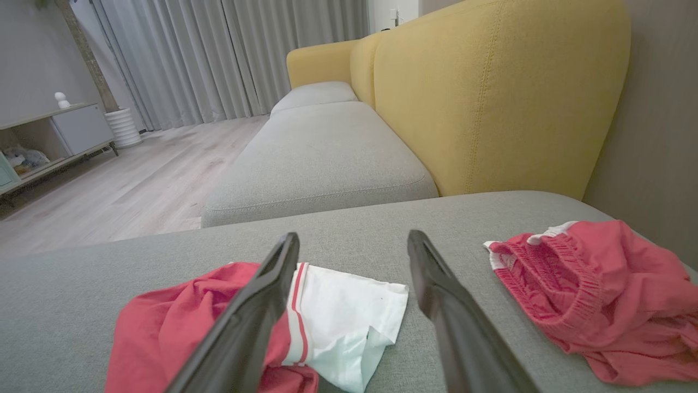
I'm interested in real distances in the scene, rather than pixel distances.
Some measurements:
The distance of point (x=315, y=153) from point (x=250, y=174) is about seven inches.
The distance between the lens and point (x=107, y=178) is seventy-nine inches.
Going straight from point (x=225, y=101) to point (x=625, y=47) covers one hundred forty-nine inches.
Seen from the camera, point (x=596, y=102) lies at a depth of nineteen inches.
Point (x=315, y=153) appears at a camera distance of twenty-nine inches.
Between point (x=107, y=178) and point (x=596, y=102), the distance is one hundred nine inches.
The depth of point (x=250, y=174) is twenty-seven inches.
